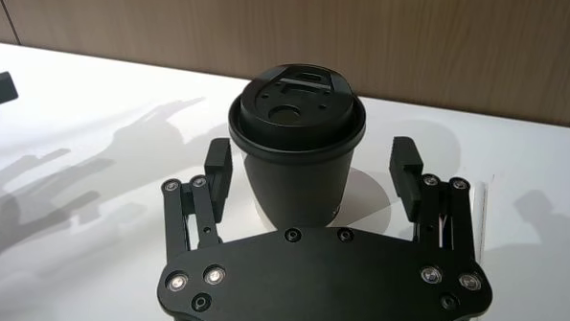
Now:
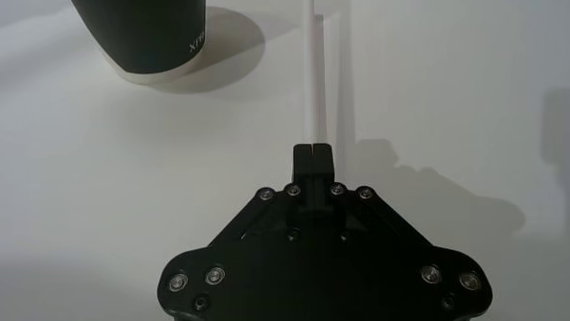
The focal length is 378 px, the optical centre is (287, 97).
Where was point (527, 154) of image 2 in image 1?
out of view
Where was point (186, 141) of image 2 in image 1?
hidden
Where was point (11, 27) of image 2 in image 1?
[177, 174]
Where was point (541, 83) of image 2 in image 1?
out of view
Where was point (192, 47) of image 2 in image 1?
[332, 212]
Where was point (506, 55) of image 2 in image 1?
out of view
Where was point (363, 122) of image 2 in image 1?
[496, 304]
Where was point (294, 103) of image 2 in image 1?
hidden
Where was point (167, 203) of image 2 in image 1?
out of view
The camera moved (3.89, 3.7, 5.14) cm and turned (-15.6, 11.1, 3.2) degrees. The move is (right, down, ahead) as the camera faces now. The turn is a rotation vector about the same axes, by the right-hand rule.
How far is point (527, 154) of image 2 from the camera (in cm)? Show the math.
In image 1: out of view, so can't triangulate
Depth by eye ≈ 20.9 cm
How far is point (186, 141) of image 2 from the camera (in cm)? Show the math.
In image 1: hidden, so can't triangulate
Depth by eye ≈ 20.8 cm
